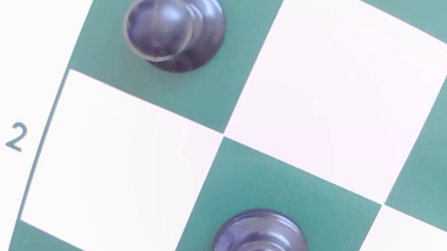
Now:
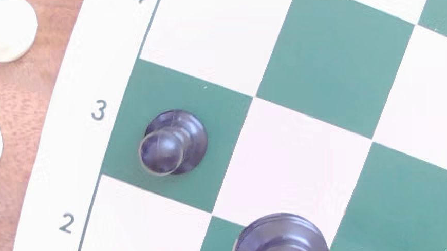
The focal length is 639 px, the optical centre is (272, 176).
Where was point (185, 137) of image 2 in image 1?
[195, 14]
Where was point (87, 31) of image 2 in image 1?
out of view
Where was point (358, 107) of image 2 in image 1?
[441, 5]
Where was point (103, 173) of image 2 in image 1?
[72, 67]
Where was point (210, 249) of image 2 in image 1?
[216, 185]
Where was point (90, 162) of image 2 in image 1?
[56, 52]
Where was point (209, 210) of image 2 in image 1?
[221, 128]
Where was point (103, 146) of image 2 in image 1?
[76, 29]
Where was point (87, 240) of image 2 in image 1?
[42, 162]
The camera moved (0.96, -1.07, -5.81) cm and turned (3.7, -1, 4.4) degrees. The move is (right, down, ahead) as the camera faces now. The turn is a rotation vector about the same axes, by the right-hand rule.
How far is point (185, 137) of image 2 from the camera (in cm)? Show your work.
Match in image 1: (195, 14)
Lens distortion: too large to triangulate
Depth by eye: about 17.4 cm
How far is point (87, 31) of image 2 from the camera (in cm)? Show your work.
Match in image 1: out of view, so can't triangulate
Depth by eye: about 17.8 cm
